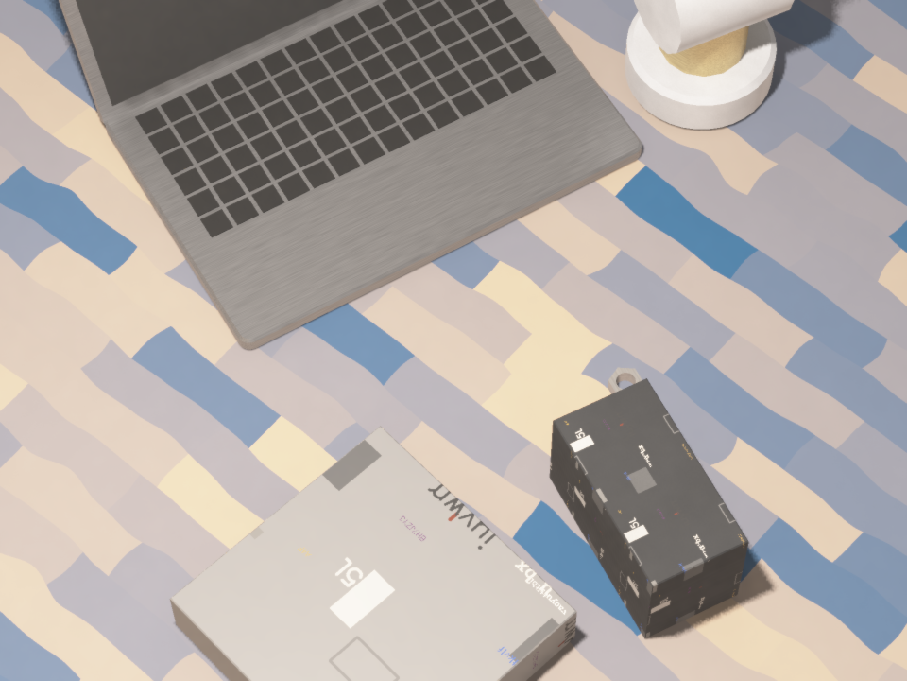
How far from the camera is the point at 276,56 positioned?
1.73 metres

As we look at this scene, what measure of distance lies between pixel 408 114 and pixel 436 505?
30.7 cm

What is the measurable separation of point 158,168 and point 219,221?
0.06 m

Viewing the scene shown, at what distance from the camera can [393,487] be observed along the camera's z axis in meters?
1.53

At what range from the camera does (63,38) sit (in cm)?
175.0

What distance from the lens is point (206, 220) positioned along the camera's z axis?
1658mm

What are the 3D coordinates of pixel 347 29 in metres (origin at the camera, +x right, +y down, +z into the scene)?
(-0.073, -0.212, 1.736)

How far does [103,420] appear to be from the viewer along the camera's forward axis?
1597 millimetres

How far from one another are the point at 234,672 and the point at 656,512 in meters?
0.26

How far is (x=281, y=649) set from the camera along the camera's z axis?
1476 millimetres

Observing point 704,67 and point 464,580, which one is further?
point 704,67

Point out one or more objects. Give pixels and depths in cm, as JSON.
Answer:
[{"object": "laptop", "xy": [338, 135], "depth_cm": 169.1}]

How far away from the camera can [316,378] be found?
5.288ft

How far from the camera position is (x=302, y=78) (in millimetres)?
1717

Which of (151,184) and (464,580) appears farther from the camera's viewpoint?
(151,184)

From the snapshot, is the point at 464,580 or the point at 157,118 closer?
the point at 464,580

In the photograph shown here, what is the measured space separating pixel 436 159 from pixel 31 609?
40.2cm

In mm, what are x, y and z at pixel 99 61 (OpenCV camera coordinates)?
(-233, -184, 1673)
